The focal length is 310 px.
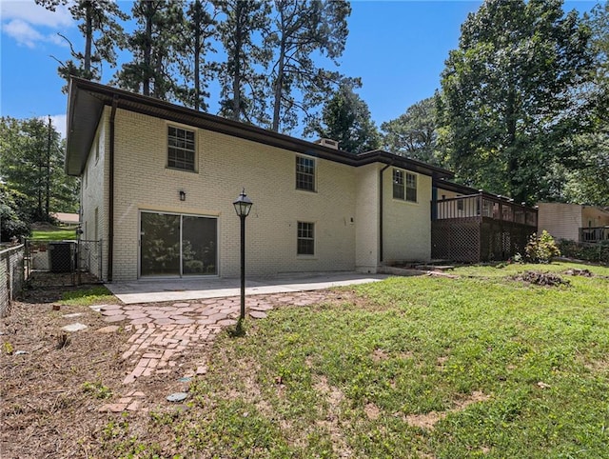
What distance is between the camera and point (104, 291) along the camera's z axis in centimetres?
671

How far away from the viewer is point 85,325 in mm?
4426

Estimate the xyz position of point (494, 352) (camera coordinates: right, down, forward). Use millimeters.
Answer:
(2245, 1457, 3703)

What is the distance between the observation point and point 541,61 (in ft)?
60.7

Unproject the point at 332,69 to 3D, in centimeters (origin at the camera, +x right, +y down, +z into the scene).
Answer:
(217, -1242, 2427)

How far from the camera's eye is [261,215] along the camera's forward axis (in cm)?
1070

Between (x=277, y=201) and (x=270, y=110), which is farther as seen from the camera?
(x=270, y=110)

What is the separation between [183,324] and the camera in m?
4.59

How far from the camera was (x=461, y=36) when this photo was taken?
23688 millimetres

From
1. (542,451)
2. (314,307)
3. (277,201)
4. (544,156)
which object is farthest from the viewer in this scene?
(544,156)

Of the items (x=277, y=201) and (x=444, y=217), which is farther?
(x=444, y=217)

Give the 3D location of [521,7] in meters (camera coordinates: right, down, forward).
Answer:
(13.82, -14.12, 19.91)

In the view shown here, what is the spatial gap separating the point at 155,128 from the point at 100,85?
1581mm

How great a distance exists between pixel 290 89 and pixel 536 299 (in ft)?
76.2

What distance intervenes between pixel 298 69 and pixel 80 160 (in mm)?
16791

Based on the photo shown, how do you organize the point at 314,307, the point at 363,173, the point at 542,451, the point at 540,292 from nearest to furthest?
the point at 542,451, the point at 314,307, the point at 540,292, the point at 363,173

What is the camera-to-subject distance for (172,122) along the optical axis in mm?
9016

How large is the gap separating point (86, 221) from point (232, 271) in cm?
758

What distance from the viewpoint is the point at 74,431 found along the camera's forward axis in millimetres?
2457

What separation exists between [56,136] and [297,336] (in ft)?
139

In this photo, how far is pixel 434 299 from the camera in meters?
6.19

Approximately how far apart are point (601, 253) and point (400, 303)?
61.8 ft

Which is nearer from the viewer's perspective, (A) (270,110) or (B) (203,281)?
(B) (203,281)
